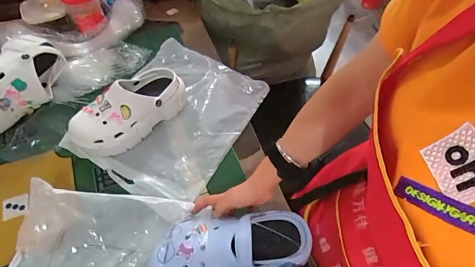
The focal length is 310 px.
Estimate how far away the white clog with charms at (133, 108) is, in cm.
66.3
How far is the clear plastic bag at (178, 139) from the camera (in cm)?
72.5
